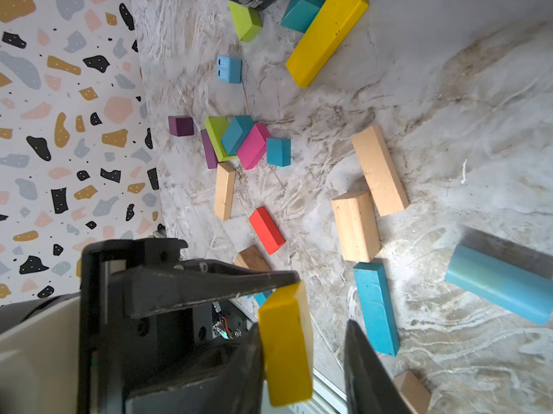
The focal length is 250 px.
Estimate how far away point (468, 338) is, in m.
0.22
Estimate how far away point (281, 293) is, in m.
0.10
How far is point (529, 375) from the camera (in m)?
0.20
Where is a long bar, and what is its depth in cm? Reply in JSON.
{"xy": [326, 30], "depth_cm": 22.7}
